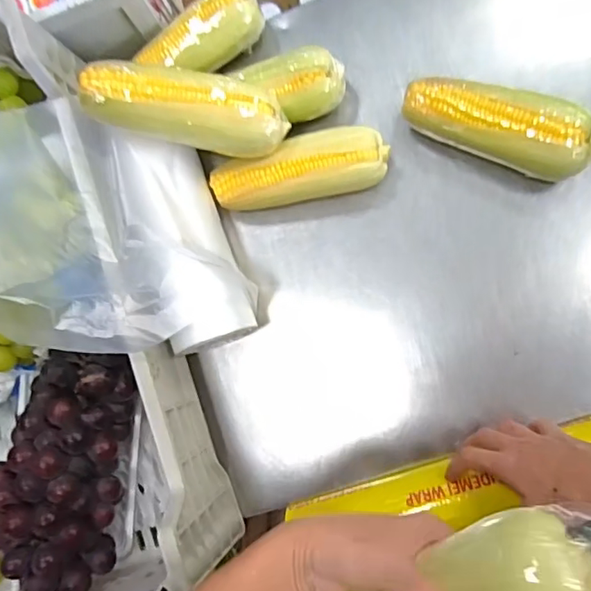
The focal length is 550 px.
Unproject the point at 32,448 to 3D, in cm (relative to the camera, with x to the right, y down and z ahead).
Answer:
(-22.6, 13.3, 47.5)

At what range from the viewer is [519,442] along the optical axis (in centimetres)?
45.0

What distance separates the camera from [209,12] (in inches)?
22.26

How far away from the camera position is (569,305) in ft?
1.751

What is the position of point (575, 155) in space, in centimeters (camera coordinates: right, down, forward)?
(24.8, -12.4, 48.7)

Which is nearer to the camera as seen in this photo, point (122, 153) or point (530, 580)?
point (530, 580)

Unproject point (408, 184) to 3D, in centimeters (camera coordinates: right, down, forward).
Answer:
(11.7, -11.4, 57.2)

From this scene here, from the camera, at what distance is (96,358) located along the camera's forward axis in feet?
1.610

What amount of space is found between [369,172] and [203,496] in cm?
35.0

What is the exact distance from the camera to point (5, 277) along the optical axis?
47.1 cm

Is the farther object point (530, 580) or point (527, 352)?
point (527, 352)

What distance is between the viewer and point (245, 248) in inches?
23.82

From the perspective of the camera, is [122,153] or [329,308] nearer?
[122,153]

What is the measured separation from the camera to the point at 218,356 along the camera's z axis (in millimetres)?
602

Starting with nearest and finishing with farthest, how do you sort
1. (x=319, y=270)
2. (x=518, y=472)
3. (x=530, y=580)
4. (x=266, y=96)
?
(x=530, y=580)
(x=518, y=472)
(x=266, y=96)
(x=319, y=270)

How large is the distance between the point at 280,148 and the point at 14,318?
0.289 meters

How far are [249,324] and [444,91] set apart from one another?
28.5 cm

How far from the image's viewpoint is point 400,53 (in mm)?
584

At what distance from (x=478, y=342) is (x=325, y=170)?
22.9 cm

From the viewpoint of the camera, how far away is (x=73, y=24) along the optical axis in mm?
558

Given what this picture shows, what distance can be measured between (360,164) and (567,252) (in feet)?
0.723

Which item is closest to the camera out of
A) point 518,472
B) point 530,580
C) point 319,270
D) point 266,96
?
point 530,580

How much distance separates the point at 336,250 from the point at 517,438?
253 millimetres
